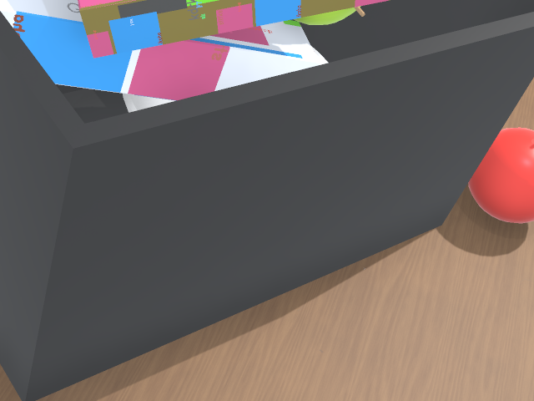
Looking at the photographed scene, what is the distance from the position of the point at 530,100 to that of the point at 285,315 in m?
0.34

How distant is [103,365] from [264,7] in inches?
7.58

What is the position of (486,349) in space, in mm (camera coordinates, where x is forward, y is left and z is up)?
(544, -130, -88)

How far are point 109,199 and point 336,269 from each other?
0.23 metres

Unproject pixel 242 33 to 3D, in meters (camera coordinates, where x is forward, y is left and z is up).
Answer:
(0.496, 0.013, 0.090)

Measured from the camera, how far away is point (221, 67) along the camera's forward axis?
1.598ft

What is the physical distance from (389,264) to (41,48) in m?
0.25

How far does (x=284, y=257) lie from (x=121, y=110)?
0.551ft

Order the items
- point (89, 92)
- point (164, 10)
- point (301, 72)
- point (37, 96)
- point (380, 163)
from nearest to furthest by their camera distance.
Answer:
point (37, 96) → point (301, 72) → point (164, 10) → point (380, 163) → point (89, 92)

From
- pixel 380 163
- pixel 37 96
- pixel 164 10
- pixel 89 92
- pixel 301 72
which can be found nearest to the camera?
pixel 37 96

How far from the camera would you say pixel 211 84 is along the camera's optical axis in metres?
0.49

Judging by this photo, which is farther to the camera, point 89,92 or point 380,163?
point 89,92

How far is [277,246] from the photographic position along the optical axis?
0.48 metres

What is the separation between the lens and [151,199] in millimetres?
372

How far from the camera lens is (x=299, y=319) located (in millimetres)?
519

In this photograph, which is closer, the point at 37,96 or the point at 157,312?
the point at 37,96

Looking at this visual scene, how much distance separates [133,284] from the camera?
0.41 m

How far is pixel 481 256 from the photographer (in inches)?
23.58

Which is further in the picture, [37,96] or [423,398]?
[423,398]

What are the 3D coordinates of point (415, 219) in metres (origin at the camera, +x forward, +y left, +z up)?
(0.572, -0.093, -0.012)

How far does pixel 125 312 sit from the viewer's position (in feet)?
1.41

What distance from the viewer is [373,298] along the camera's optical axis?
1.792ft

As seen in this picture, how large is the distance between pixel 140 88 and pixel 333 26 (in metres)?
0.19
